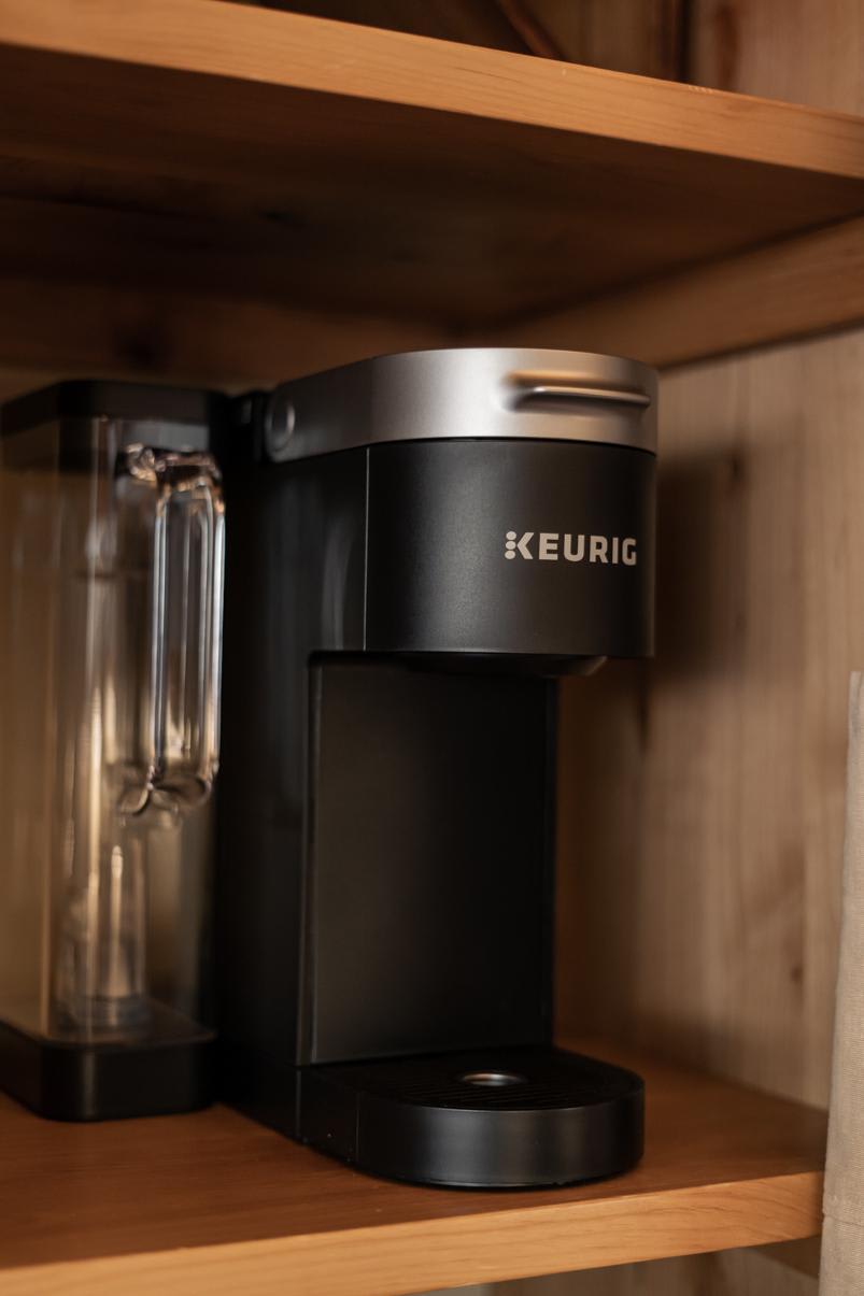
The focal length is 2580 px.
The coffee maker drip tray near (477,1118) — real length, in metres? about 0.127 m
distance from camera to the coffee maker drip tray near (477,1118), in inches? about 36.6 in
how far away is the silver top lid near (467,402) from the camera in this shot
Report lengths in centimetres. about 93.4 cm
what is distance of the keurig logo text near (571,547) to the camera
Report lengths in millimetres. about 939 mm
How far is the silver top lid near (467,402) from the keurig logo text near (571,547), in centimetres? about 6.5 cm
